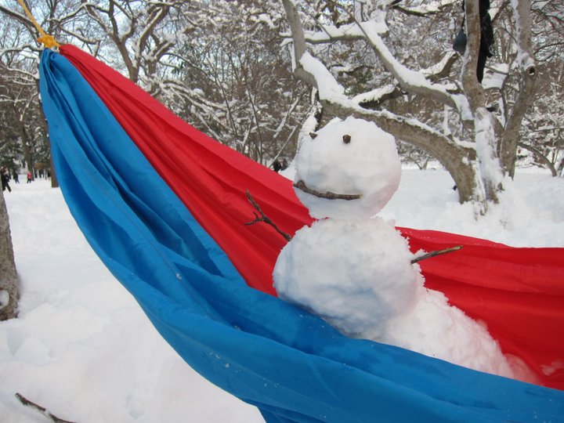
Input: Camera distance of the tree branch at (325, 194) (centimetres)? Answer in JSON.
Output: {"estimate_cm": 97.3}
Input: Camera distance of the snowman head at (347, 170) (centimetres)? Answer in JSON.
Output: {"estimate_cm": 94.9}
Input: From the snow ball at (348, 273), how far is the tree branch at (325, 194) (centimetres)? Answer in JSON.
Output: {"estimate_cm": 16.1}
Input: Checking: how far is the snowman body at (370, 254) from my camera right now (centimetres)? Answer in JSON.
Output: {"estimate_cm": 93.6}
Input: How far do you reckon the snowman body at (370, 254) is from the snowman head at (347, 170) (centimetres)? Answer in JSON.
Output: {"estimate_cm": 16.5}
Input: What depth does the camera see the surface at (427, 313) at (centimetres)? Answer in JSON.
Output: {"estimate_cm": 102.0}
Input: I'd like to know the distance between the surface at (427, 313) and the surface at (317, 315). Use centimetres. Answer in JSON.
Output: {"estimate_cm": 23.0}
